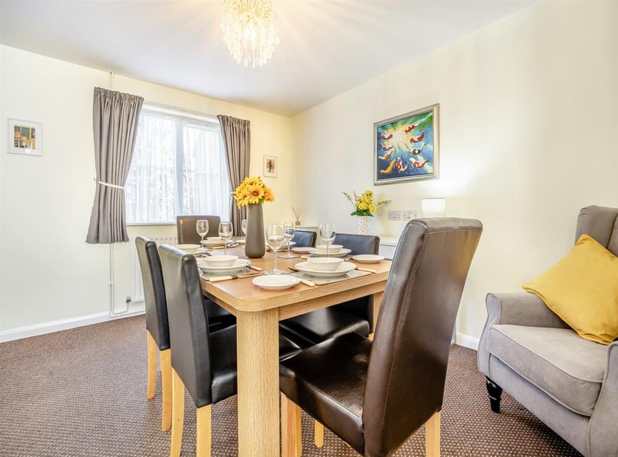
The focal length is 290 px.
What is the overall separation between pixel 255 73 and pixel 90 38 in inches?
53.5

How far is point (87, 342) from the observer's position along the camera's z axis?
2.42 meters

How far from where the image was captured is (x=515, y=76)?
209 centimetres

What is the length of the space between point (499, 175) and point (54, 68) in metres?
3.95

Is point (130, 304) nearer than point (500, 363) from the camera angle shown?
No

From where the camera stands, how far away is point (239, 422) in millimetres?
976

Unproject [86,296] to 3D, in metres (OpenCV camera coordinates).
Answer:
(-2.19, 0.67, 2.82)

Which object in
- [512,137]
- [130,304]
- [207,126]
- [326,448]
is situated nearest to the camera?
[326,448]

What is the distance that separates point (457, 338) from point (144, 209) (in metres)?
3.34

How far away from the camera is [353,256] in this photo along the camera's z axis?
1545mm

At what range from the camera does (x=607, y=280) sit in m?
1.33

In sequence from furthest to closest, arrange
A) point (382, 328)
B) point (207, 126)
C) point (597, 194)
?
point (207, 126) > point (597, 194) > point (382, 328)

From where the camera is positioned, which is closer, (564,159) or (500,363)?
(500,363)

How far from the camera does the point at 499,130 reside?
2.17 m

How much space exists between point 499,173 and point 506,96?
566mm

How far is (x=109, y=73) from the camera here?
9.48 ft

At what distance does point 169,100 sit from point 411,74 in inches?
103

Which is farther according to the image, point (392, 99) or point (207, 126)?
point (207, 126)

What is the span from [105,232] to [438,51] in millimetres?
3523

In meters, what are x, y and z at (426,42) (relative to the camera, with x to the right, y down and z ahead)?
(1.00, -1.57, 2.43)

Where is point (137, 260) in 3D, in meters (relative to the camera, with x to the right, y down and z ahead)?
(-1.85, 0.34, 3.11)

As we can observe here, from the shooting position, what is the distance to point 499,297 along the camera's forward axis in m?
1.48

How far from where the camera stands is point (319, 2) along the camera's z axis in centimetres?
196
